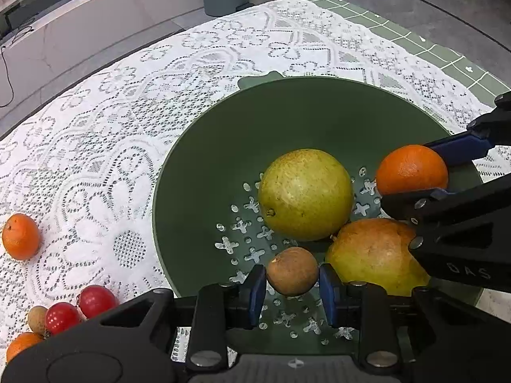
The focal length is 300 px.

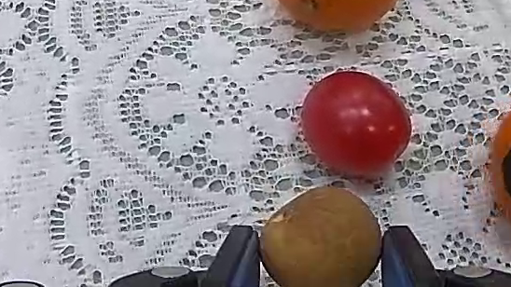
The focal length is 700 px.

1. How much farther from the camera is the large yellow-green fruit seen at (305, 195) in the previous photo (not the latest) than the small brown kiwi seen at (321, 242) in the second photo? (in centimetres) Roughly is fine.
4
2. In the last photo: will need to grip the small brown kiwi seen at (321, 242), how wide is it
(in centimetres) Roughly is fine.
3
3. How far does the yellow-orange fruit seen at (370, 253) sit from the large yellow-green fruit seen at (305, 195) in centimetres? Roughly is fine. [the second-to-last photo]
5
